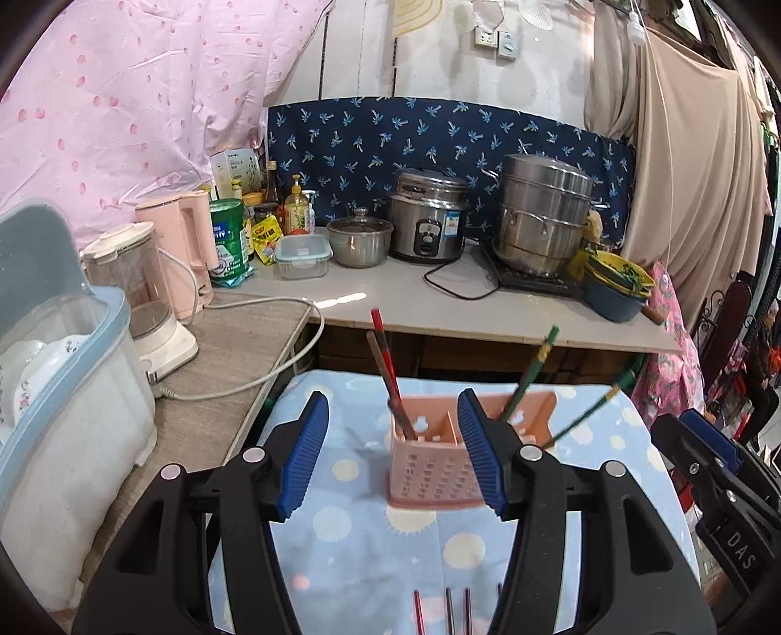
Which is nearer to us in this shot, the rice cooker or the green chopstick @ <538, 362>?
Options: the rice cooker | the green chopstick
Answer:
the green chopstick
Teleop here, how wide is the rice cooker so I can set the jaws?
Options: 104 millimeters | 152 millimeters | 222 millimeters
Answer:
222 millimeters
